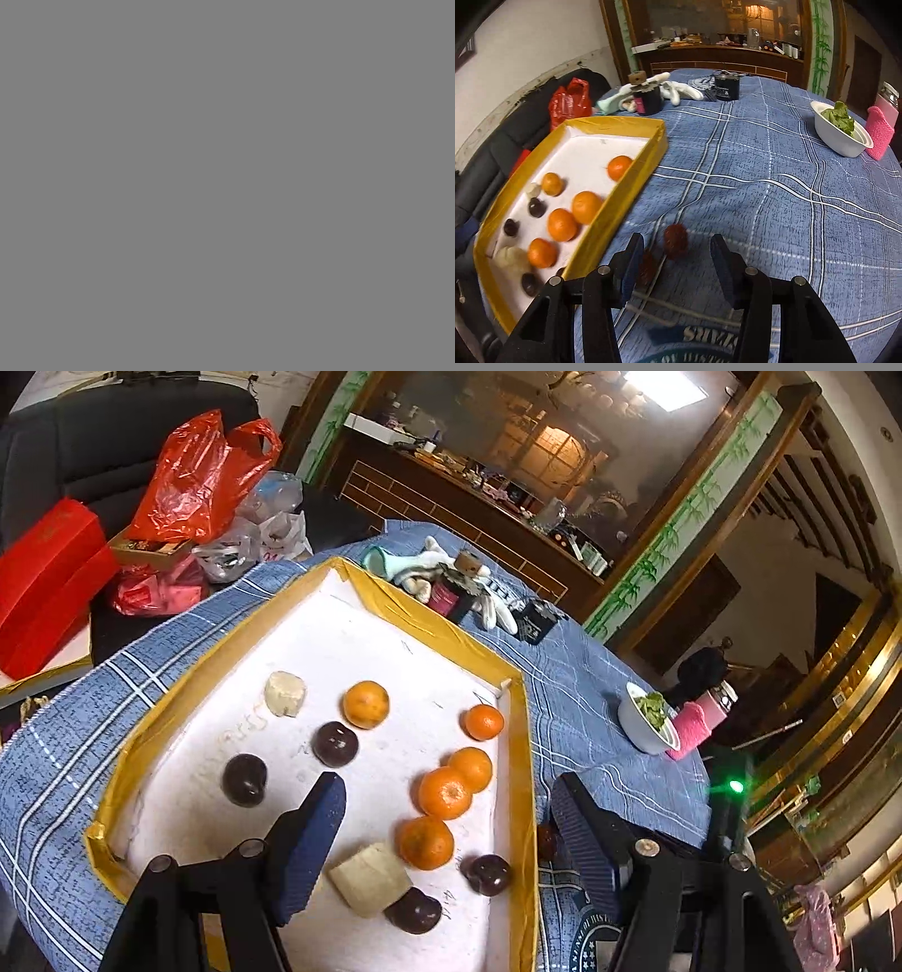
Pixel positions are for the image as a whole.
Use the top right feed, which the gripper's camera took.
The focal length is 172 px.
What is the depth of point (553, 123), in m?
0.662
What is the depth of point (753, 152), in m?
0.208
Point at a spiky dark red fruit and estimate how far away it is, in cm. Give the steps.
Position in the image: (676, 242)
Edge pixels: (675, 223), (675, 258)
Size in the image = 258 - 223 = 35 px
Physical size ~ 2.9 cm
Distance = focal length * physical size / size in the image = 172 * 2.9 / 35 = 14.3 cm
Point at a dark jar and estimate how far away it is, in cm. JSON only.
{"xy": [649, 101], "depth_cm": 29.8}
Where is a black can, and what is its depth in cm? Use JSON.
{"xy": [726, 89], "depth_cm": 30.9}
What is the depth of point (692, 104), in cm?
30.3
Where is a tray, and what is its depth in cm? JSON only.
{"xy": [611, 212], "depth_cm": 15.0}
